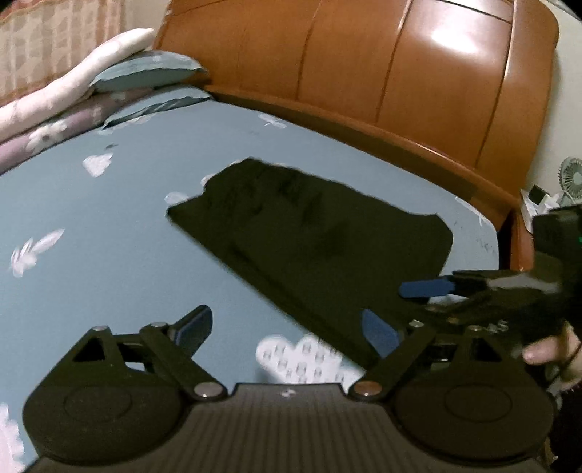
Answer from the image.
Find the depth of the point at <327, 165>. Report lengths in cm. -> approx. 52.6 centimeters
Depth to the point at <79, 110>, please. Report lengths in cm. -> approx. 60.4 centimeters
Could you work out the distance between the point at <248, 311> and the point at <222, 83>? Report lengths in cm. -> approx. 90.0 centimeters
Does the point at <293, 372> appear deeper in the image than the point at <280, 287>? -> no
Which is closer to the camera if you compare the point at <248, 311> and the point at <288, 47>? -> the point at <248, 311>
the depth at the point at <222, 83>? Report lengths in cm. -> approx. 84.3 centimeters
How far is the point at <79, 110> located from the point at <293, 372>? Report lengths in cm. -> approx. 96.3 centimeters
